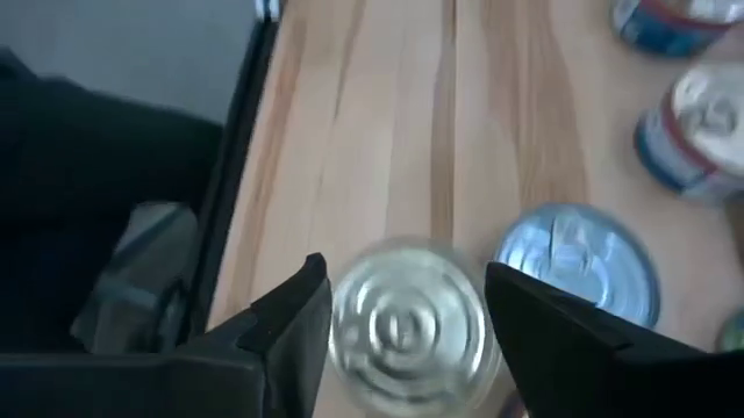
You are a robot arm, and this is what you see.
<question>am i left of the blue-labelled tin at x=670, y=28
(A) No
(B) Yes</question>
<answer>B</answer>
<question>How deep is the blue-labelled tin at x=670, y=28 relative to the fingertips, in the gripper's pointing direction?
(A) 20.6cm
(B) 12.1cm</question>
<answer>A</answer>
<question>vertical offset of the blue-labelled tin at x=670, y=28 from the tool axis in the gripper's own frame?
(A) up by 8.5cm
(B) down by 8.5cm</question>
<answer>A</answer>
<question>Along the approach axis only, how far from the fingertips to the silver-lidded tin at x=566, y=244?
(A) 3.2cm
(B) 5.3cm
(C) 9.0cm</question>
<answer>C</answer>
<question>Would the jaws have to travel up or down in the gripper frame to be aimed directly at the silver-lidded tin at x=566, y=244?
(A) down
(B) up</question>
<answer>A</answer>
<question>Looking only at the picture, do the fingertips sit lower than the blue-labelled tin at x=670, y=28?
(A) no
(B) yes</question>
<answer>B</answer>
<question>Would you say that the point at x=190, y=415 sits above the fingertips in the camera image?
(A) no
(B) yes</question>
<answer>A</answer>
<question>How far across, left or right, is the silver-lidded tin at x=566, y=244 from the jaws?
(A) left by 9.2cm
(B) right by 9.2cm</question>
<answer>B</answer>
